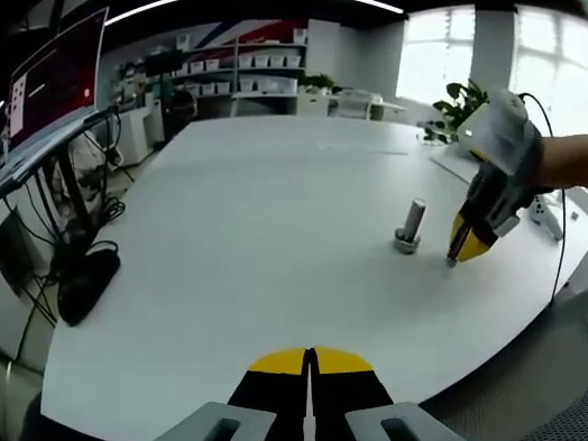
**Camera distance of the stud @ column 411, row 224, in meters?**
Roughly 0.261m.

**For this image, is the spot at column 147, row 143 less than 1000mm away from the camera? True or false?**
False.

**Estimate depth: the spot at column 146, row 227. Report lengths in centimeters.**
31.1cm, roughly.

